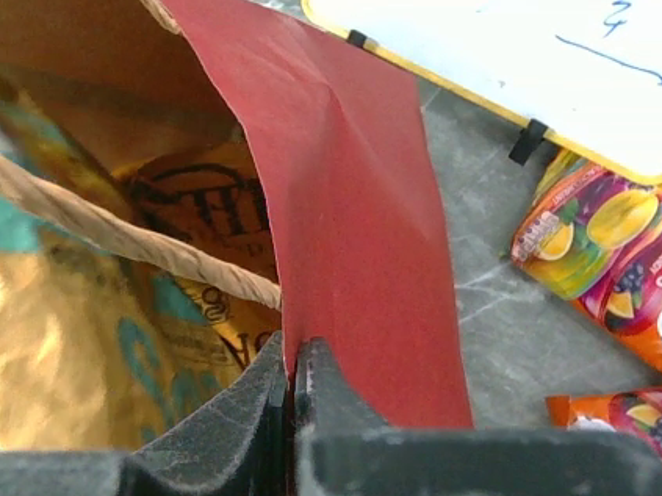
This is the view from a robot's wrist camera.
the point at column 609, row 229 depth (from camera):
40.9 centimetres
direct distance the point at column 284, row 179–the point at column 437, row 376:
9.5 centimetres
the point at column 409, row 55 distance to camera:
45.5 centimetres
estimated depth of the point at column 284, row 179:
15.3 centimetres
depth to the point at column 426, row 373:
20.2 centimetres
